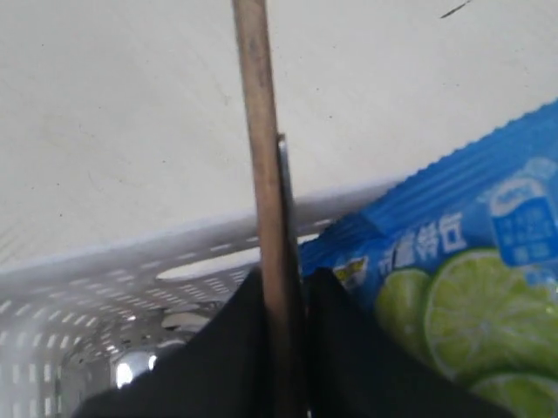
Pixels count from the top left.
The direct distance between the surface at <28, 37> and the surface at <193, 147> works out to 11.2 cm.
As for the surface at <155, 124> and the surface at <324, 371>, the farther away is the surface at <155, 124>.
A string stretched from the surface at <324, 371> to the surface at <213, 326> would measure 2.3 cm.
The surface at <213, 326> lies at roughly 8.5 cm from the camera.
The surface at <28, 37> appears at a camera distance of 23.1 cm.
